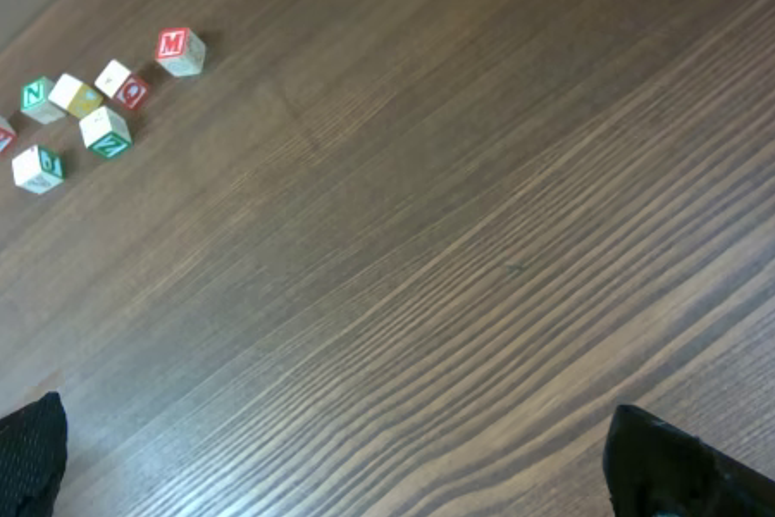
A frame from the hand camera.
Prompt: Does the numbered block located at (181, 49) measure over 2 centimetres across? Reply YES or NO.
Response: YES

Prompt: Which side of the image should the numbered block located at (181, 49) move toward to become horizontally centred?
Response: right

